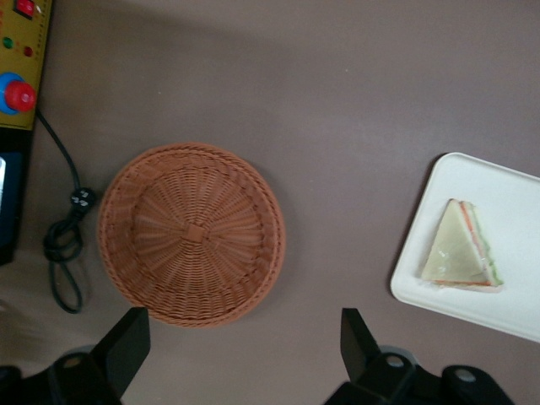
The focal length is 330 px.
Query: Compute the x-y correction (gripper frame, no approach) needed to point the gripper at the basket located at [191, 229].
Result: Shift 12 cm to the left and 5 cm down.
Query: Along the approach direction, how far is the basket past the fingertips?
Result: 38 cm.
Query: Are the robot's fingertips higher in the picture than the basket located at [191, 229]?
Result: No.
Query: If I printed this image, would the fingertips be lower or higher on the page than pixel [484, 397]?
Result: The fingertips are higher in the image.
